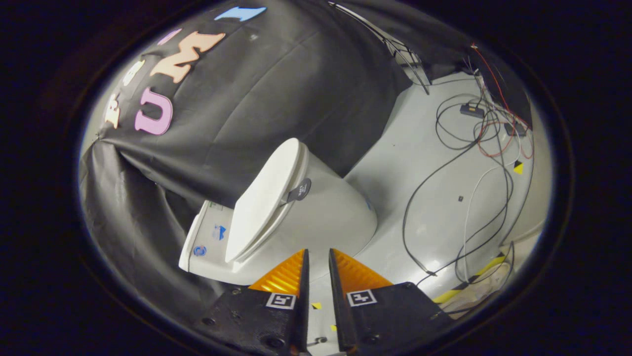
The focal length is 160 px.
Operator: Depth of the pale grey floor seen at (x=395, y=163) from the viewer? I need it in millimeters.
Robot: 502
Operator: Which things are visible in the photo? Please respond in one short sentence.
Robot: The photo shows a white toilet, a two-fingered gripper with orange fingertips, black sheeting, colourful letters, loose cables and a grey floor.
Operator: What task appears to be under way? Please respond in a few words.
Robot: Apparently manipulating or approaching a toilet
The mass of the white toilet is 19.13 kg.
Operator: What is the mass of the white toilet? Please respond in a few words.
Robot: 19.13 kg
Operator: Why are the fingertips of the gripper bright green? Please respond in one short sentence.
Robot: The fingertips of the gripper are orange, not bright green.
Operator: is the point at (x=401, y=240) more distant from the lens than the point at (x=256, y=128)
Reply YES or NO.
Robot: NO
